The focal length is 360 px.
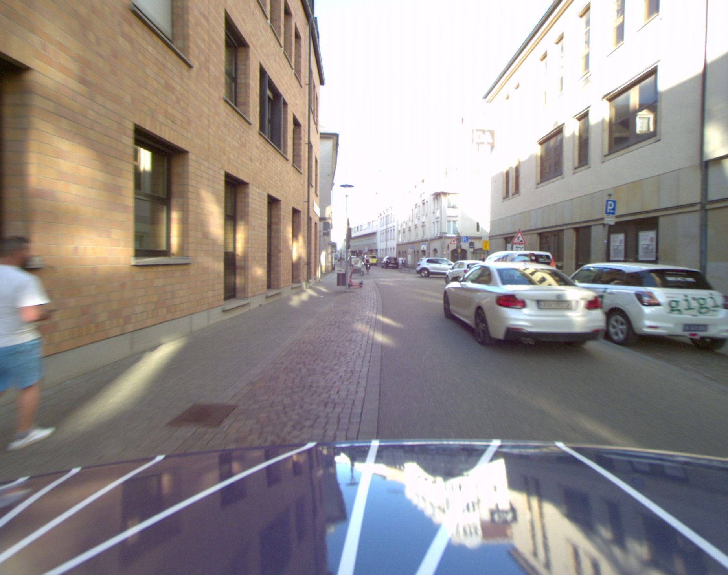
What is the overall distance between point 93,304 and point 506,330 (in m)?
5.54

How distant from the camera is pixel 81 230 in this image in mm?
4574

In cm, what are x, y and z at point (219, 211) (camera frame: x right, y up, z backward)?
(-324, 173, -806)

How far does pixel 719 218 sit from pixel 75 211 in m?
12.3

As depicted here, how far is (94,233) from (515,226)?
18961mm

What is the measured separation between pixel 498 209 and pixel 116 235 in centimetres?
2076

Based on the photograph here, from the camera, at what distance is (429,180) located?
38752mm

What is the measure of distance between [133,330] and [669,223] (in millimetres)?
12583

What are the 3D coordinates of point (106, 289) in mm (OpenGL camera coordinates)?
(-3505, -8, -5029)

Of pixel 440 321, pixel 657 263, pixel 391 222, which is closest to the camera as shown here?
pixel 440 321

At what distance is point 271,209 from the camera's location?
12.7m

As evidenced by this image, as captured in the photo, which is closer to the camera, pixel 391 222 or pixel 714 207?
pixel 714 207

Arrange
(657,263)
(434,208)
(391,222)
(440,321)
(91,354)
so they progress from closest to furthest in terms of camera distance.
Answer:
(91,354) < (440,321) < (657,263) < (434,208) < (391,222)

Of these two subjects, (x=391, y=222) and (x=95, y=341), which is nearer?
(x=95, y=341)

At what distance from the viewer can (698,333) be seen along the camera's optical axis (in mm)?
5602

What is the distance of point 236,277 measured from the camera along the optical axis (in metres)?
9.93

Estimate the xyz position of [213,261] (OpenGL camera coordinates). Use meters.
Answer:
(-3.29, 0.59, -7.98)

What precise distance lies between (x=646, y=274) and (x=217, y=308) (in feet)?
28.4

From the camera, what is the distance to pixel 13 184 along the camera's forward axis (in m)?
3.82

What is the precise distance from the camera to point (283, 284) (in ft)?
43.6

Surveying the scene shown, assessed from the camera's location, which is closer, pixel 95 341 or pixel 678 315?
pixel 95 341

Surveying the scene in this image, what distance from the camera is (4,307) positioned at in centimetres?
272

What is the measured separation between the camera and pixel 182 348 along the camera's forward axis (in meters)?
6.64
